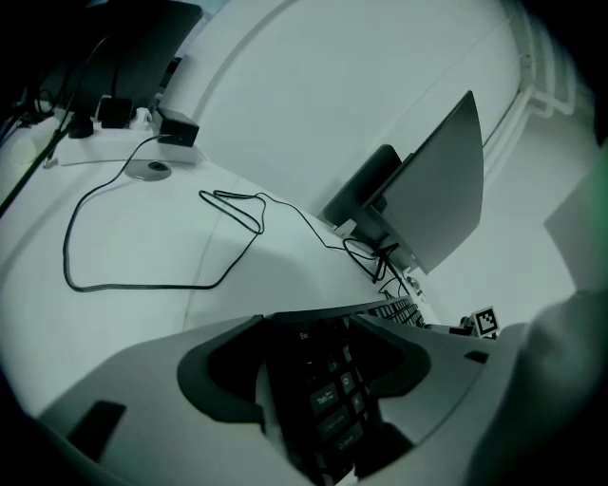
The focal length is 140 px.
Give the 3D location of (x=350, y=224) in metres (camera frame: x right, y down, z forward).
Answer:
(0.124, -0.058, 0.399)

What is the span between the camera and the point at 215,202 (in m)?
0.172

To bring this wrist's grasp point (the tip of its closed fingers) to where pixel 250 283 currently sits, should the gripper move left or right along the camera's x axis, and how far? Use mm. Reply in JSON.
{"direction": "left", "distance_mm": 61}

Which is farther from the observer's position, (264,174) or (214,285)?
(264,174)

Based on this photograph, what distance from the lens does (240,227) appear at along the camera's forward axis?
0.571ft

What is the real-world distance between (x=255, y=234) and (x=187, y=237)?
0.081 meters

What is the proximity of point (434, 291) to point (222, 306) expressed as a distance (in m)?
1.211

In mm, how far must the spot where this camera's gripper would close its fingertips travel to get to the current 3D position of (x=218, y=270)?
92

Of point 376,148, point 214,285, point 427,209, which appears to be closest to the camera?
point 214,285

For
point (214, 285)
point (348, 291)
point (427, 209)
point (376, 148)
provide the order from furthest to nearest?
point (376, 148) → point (427, 209) → point (348, 291) → point (214, 285)

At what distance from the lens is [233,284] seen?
0.117m

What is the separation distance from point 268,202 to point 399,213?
0.275 m

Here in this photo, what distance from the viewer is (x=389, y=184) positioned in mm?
226

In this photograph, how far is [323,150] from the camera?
0.348 metres

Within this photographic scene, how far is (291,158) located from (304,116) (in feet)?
0.374

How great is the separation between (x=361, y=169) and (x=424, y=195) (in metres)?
0.151

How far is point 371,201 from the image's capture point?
244 millimetres

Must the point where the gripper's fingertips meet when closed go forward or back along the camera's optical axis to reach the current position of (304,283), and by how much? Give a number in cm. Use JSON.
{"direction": "forward", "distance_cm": 6.8}

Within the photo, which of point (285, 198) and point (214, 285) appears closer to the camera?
point (214, 285)

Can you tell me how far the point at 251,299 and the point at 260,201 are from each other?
19.1 centimetres

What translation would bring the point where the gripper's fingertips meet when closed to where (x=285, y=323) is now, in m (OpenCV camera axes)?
(-0.023, 0.003, -0.014)

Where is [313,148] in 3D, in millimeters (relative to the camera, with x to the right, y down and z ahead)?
(20, -256, 339)

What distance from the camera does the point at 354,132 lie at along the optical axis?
0.329 m

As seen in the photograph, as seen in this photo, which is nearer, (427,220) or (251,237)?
(251,237)

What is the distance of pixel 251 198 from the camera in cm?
23.9

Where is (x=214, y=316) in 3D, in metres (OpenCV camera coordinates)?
(-0.068, 0.053, 0.089)

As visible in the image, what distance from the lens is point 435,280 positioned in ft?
2.614
